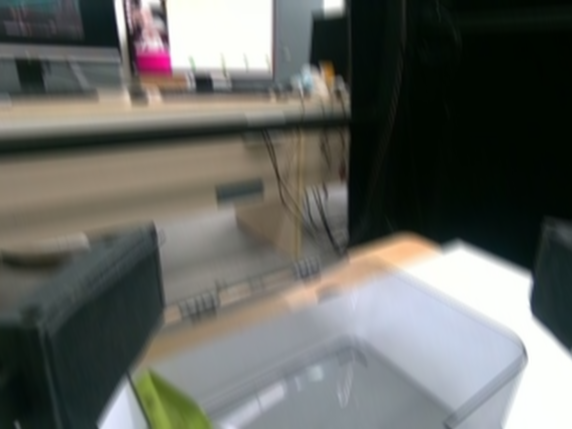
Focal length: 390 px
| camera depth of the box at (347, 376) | 0.36 m. |
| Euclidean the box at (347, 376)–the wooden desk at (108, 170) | 1.16 m. |
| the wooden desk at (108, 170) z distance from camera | 1.28 m. |
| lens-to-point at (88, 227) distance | 1.32 m. |
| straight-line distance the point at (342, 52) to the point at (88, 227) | 1.37 m. |
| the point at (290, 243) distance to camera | 1.83 m. |
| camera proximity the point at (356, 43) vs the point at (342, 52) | The point at (356, 43). |
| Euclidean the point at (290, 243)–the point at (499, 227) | 0.90 m. |
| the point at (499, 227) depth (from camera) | 1.33 m. |
